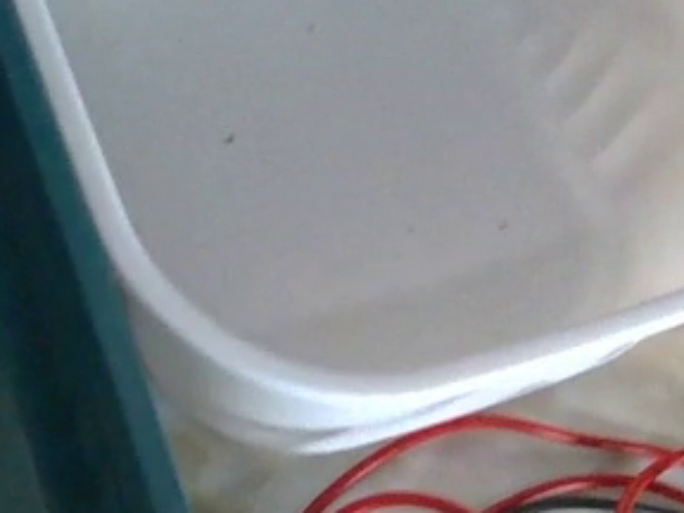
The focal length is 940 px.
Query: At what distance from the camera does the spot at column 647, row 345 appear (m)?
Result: Somewhere near 0.255 m.
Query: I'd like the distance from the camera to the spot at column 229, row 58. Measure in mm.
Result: The camera is 271 mm from the spot at column 229, row 58.
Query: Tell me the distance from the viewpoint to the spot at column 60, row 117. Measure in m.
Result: About 0.171 m from the camera.
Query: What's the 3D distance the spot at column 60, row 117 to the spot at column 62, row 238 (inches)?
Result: Just about 1.0 in.
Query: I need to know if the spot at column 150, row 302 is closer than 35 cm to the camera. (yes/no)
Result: Yes.
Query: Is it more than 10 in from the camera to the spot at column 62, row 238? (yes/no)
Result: No.
